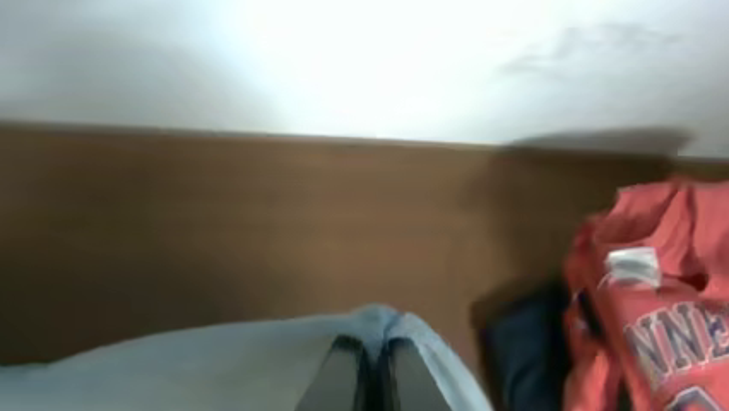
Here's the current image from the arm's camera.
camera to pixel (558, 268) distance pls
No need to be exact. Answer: About 23 inches from the camera.
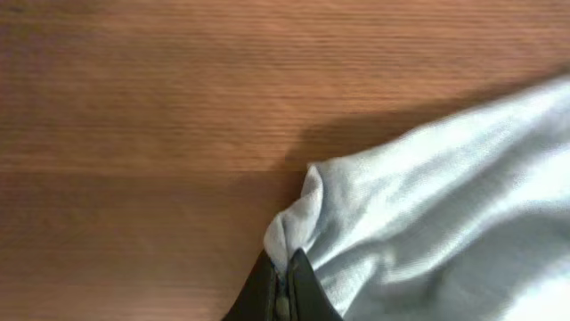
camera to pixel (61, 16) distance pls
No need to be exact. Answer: About 4 inches from the camera.
